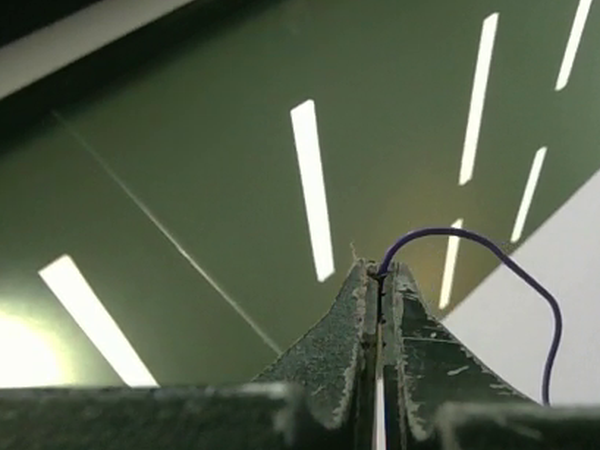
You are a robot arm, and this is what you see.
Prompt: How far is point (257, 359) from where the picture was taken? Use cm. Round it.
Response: I'd say 92 cm.

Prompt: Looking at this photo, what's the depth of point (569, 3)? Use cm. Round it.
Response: It's roughly 131 cm from the lens.

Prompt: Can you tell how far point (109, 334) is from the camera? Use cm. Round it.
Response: Looks like 97 cm.

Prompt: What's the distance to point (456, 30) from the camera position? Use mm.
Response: Depth: 1292 mm.

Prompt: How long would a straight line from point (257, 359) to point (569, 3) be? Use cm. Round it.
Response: About 102 cm.

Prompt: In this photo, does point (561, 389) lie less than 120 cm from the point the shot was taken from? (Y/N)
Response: Y.

